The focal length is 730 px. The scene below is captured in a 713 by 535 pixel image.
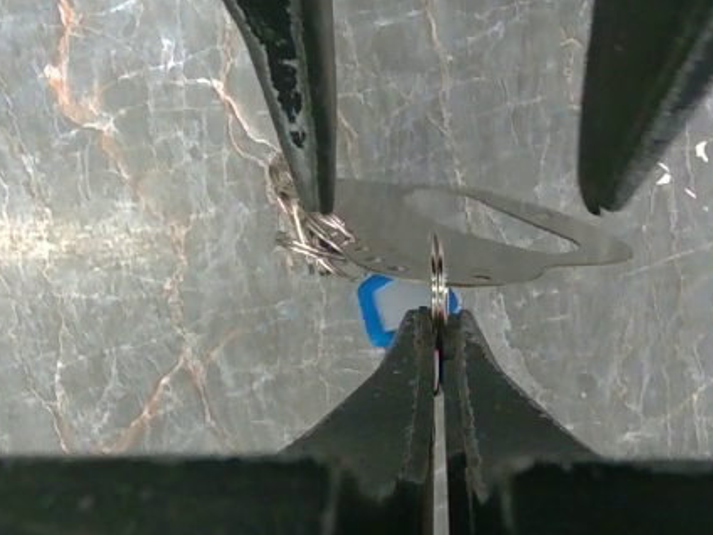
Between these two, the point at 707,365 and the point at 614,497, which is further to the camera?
the point at 707,365

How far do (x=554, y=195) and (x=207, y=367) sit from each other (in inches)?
7.33

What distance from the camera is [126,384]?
1.154 ft

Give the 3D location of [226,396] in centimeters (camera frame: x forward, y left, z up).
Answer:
(35.9, 6.0, -6.1)

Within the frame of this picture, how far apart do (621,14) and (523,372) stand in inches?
11.60

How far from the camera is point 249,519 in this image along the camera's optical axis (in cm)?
3.3

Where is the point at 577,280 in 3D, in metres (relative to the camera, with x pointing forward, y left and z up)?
(0.365, -0.115, -0.007)

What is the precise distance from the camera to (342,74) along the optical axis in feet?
1.075

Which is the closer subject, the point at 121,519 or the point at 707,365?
the point at 121,519

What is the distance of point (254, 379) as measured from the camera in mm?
358

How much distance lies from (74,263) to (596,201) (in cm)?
27.3

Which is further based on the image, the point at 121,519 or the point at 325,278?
the point at 325,278

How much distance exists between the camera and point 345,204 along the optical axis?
0.341 metres

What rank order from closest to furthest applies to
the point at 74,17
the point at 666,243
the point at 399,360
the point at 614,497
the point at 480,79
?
1. the point at 614,497
2. the point at 399,360
3. the point at 74,17
4. the point at 480,79
5. the point at 666,243

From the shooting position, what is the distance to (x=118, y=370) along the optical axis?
13.77 inches

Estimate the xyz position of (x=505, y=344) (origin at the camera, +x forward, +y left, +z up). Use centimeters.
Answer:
(36.9, -7.7, -3.9)

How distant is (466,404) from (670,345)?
1.073 feet

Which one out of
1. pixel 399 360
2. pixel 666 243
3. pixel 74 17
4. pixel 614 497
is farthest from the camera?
pixel 666 243

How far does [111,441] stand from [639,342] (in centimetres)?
26.9

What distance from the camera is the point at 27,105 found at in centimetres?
31.7

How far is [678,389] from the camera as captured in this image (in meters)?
0.389

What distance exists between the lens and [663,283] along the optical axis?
37.2cm

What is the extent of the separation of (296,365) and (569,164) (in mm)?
166
